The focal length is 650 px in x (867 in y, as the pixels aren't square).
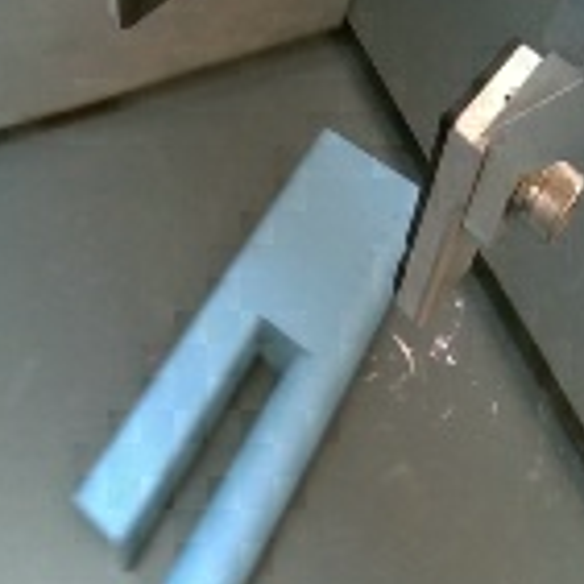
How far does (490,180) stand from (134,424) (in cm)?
13.4

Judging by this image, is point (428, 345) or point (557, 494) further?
point (428, 345)

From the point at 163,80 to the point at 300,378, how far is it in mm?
135

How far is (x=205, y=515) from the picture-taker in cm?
19.9

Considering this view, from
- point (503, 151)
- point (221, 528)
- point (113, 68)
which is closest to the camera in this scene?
point (503, 151)

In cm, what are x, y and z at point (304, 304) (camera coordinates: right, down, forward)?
(0.4, 0.3, 23.1)

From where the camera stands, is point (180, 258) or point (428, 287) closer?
point (428, 287)

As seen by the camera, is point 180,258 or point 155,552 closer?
point 155,552

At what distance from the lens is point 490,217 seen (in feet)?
0.370

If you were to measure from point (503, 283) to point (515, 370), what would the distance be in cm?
2.5

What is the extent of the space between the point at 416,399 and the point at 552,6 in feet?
0.426

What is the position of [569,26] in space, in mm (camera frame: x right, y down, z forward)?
(40, -29, 96)

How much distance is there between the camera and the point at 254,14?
30.2 cm

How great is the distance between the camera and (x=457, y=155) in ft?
0.363

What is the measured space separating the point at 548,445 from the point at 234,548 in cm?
11.8

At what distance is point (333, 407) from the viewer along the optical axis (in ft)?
0.733

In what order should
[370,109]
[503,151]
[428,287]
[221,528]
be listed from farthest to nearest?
[370,109] > [221,528] > [428,287] > [503,151]

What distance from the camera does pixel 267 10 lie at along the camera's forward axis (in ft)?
0.998

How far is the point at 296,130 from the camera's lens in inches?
11.68

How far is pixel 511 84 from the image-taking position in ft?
0.352

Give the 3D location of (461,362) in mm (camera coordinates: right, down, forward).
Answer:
(63, 19, 251)

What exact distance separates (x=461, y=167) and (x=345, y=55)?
0.224 metres

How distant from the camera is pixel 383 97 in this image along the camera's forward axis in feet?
1.023
